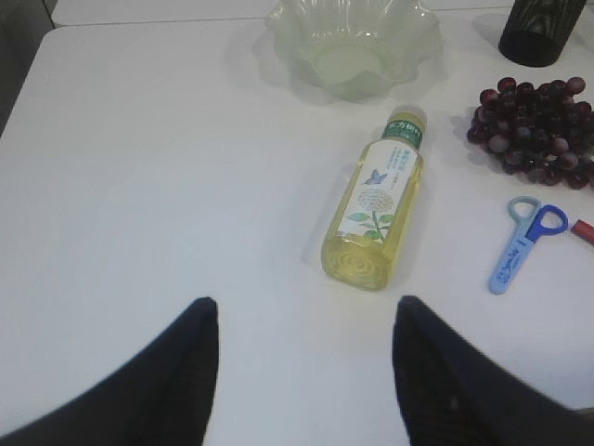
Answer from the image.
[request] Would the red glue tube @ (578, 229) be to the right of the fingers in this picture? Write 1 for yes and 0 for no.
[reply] 1
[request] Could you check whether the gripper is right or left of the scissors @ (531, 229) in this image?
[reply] left
